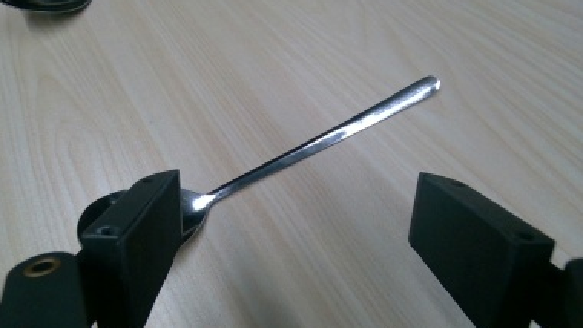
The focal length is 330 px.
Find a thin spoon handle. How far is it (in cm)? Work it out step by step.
Location: (422, 89)
Edges: (213, 194), (438, 81)
Size in the image = sqrt((438 - 213)**2 + (194 - 81)**2) = 252 px
Real size ~ 13.2 cm
Depth = focal length * real size / size in the image = 330 * 13.2 / 252 = 17.3 cm
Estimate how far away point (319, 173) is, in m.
0.158
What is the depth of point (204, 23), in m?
0.206
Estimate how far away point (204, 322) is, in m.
0.131
